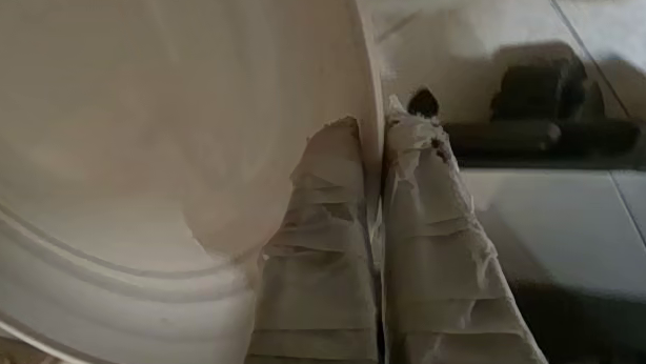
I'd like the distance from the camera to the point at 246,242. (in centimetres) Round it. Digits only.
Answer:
20
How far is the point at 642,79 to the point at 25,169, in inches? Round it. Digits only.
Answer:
22
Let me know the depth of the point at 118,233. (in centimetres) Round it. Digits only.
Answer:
21
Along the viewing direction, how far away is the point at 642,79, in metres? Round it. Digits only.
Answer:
0.62
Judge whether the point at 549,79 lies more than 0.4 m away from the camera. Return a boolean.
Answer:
True
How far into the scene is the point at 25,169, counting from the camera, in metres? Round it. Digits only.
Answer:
0.21
